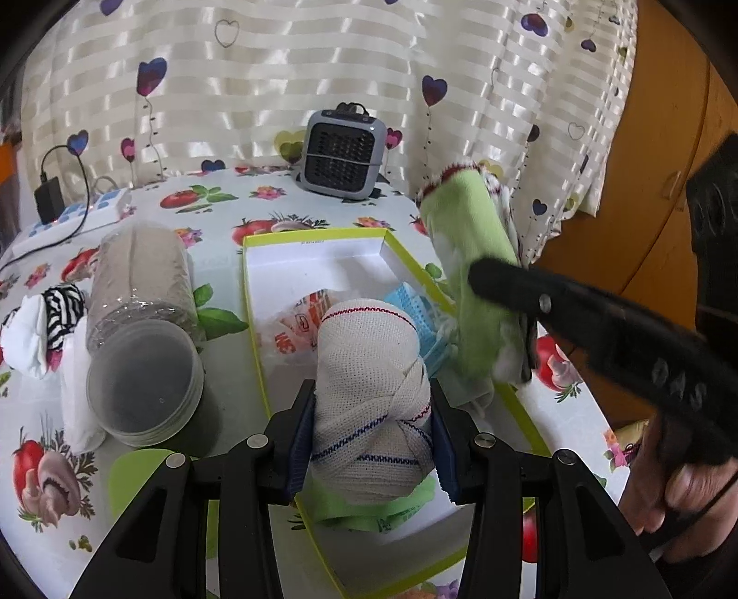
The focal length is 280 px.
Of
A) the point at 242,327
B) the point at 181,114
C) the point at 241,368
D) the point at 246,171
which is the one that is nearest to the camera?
the point at 241,368

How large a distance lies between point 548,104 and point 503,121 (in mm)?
245

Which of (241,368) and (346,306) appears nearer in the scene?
(346,306)

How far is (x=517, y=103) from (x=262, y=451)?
71.3 cm

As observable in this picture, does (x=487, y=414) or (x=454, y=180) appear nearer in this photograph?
(x=454, y=180)

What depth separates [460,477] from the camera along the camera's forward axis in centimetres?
6.5

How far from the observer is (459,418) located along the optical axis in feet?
0.29

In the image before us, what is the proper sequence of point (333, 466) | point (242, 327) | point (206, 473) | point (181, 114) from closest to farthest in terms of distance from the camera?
point (206, 473)
point (333, 466)
point (242, 327)
point (181, 114)

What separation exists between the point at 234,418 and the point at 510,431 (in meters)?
0.19

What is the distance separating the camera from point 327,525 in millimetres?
125

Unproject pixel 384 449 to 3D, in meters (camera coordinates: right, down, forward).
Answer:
(0.005, 0.045, 0.086)

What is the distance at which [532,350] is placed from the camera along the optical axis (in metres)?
0.12

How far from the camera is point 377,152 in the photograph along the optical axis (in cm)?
36.0

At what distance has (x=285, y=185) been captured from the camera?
416 millimetres

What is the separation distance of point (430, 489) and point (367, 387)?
0.277 ft

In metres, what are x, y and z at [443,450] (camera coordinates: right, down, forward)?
(0.024, 0.043, 0.079)

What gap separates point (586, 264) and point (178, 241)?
993 millimetres

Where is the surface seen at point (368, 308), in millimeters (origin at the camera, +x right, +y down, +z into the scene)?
(0, -2, 113)

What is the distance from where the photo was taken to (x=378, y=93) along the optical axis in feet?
1.38

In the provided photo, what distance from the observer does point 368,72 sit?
1.235ft

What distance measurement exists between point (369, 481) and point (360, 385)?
0.03m

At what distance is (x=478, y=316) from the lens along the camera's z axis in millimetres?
130

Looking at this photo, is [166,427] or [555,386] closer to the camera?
[166,427]
